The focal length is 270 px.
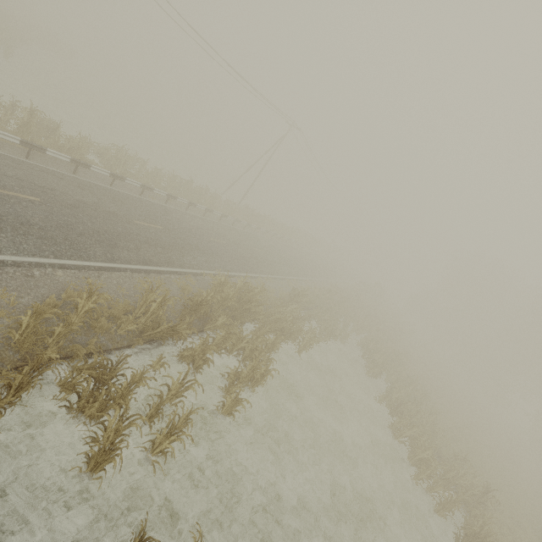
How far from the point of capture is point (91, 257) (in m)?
10.2

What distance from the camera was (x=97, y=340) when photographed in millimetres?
8047

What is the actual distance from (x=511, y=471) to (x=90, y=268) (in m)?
33.4

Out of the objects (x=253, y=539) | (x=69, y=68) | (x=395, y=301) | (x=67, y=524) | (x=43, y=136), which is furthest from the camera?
(x=395, y=301)

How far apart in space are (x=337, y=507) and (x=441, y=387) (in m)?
25.8

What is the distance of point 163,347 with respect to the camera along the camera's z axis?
9836 mm

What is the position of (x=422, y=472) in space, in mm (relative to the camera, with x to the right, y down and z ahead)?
(7182, 9596, 12875)

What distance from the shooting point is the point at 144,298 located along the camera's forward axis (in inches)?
370

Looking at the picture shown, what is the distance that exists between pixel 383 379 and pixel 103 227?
21499 mm

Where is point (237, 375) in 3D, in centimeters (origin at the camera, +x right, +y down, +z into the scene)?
(-127, 398, 1030)

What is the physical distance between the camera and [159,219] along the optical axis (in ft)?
54.3

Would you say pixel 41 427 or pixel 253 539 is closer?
pixel 41 427

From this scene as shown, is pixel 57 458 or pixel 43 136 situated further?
pixel 43 136

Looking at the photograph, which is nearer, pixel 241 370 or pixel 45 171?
pixel 241 370

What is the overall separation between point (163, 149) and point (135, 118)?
9.97m

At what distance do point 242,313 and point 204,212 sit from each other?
505 inches

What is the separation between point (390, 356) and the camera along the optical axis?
23.2 m

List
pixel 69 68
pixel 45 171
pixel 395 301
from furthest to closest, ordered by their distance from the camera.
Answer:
pixel 395 301 → pixel 69 68 → pixel 45 171

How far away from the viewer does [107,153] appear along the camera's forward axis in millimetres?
18859
